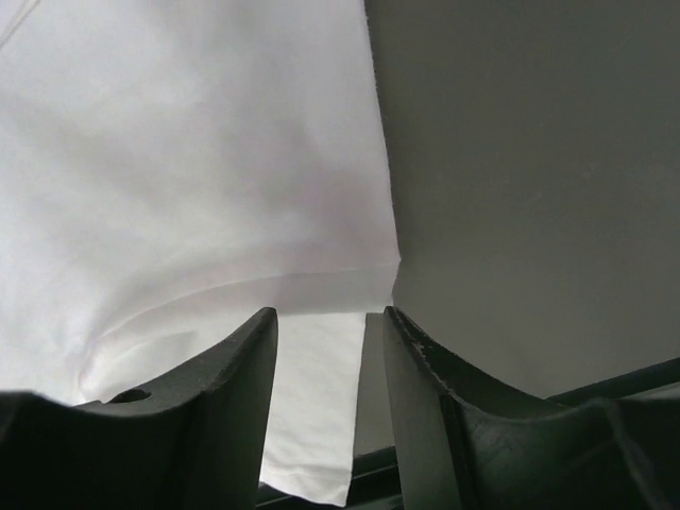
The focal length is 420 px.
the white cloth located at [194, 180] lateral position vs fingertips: 51 millimetres left
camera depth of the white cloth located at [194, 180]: 156 millimetres
